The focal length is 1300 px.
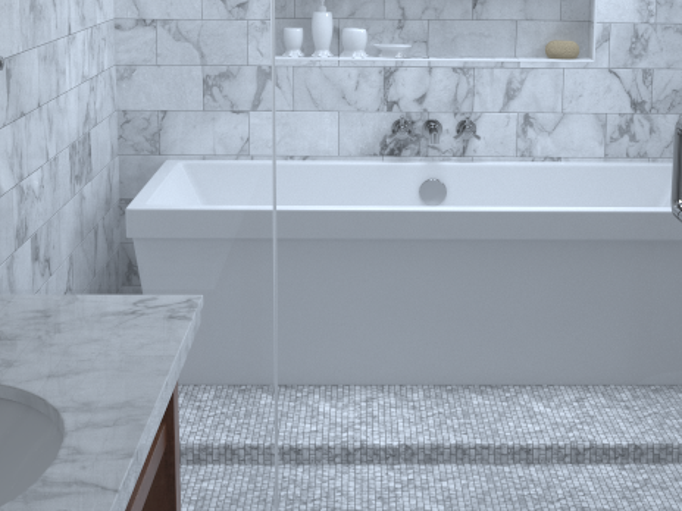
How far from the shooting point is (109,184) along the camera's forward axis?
6269 millimetres

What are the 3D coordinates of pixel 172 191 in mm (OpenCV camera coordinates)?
(-771, -295, 6014)

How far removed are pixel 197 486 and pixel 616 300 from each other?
1.85 meters

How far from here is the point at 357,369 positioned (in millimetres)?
5370

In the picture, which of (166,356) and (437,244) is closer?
(166,356)

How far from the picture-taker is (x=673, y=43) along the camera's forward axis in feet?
20.6

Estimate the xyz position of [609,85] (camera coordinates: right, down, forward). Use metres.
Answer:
(1.30, -0.82, 6.22)

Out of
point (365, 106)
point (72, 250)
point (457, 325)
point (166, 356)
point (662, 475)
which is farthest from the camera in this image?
point (365, 106)

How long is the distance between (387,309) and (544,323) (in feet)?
2.12

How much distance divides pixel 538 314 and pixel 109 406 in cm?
377

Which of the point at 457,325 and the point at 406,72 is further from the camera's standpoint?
the point at 406,72

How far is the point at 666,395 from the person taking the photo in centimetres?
531

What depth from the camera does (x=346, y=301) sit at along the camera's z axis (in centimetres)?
538

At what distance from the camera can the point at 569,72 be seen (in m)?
6.22

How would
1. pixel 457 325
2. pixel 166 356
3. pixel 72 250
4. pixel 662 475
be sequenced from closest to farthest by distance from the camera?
1. pixel 166 356
2. pixel 662 475
3. pixel 457 325
4. pixel 72 250

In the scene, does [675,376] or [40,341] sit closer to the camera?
[40,341]

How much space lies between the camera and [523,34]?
6.35m

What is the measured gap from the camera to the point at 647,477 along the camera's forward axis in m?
4.86

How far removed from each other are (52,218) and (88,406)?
13.0 ft

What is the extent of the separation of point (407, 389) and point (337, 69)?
5.79 feet

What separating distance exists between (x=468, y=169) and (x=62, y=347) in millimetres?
4284

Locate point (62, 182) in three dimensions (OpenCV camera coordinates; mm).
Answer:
(-1206, -318, 5701)

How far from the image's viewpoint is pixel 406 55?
250 inches
